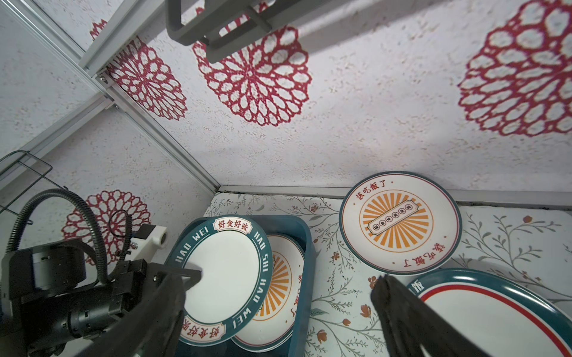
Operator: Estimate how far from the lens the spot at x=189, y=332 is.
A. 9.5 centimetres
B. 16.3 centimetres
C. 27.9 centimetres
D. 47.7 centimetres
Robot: C
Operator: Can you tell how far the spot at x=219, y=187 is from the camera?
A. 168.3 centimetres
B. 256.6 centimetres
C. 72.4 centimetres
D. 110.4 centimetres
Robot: C
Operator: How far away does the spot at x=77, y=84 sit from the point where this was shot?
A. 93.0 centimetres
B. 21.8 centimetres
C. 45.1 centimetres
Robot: C
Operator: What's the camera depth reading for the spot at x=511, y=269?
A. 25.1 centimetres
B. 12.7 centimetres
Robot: A
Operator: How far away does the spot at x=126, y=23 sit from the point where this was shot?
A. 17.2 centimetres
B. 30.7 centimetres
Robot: B
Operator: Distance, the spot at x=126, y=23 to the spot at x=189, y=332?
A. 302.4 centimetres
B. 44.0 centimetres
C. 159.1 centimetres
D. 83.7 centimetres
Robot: B
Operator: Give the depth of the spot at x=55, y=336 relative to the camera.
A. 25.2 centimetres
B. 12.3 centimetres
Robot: A
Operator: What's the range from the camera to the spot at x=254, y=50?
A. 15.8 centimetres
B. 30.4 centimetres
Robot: B
